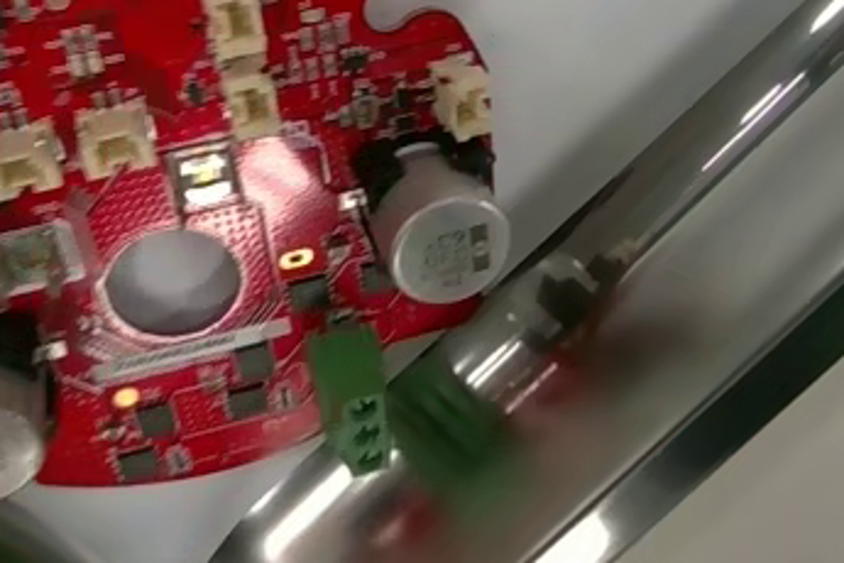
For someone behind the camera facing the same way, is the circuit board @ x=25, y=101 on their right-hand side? no
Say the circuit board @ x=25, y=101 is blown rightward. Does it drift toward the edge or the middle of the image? the middle
